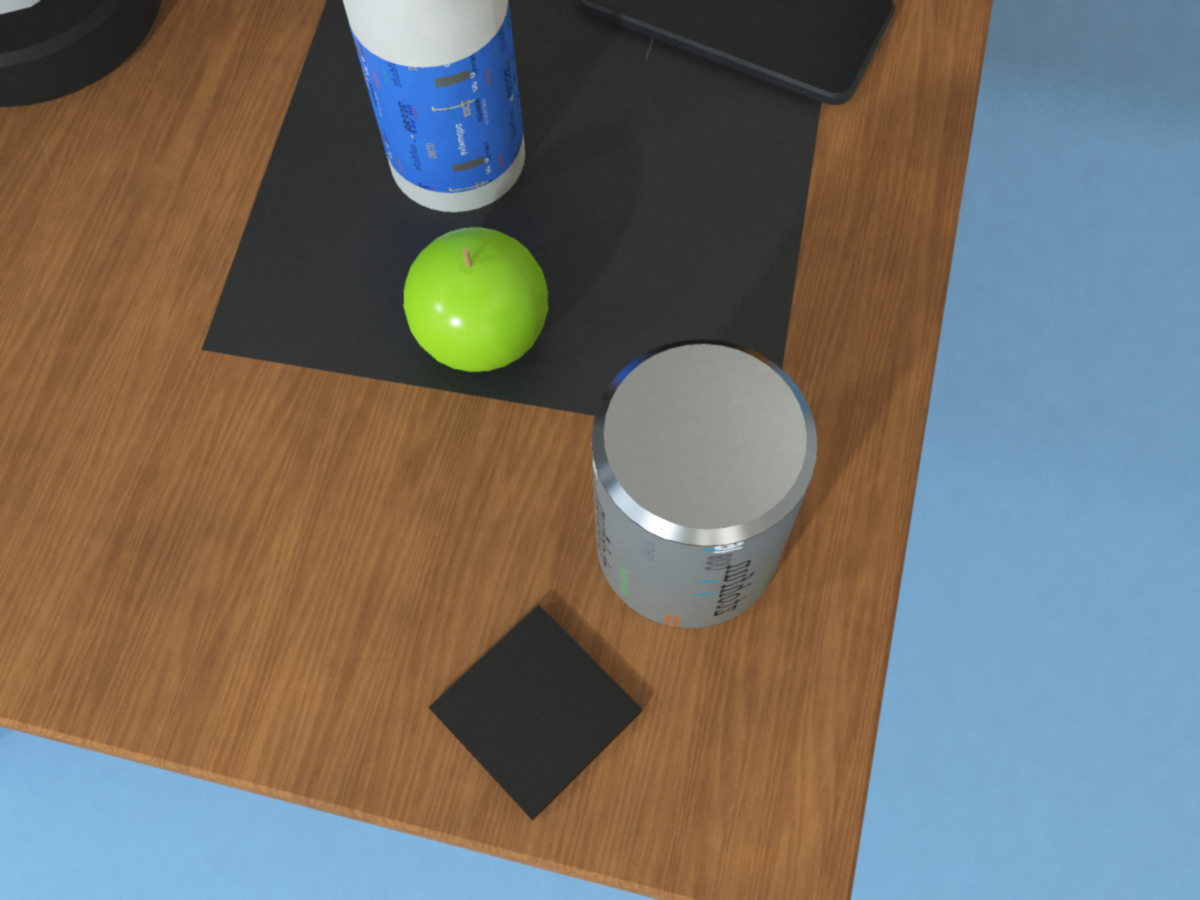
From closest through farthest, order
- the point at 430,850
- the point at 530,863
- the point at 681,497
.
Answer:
1. the point at 681,497
2. the point at 530,863
3. the point at 430,850

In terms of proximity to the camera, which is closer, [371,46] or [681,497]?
[681,497]

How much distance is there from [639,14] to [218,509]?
0.310m

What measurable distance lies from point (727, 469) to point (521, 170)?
239 millimetres

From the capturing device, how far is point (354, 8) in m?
0.460

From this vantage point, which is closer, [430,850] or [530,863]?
[530,863]

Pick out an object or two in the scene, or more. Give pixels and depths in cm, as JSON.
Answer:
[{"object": "can", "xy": [698, 479], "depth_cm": 38.9}]

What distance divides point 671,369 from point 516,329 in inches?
4.18

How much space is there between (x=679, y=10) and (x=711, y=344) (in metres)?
0.260

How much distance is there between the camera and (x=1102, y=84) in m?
1.334

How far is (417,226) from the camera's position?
558 mm

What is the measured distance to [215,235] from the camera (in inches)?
21.99

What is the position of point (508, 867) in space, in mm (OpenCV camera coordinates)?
(-77, 351, 1022)

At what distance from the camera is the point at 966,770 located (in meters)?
1.048

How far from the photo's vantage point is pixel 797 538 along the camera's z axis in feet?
1.631

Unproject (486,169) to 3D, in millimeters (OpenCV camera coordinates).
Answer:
(-50, -125, 540)

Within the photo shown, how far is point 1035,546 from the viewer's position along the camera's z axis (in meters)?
1.126

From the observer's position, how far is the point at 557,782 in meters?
0.455
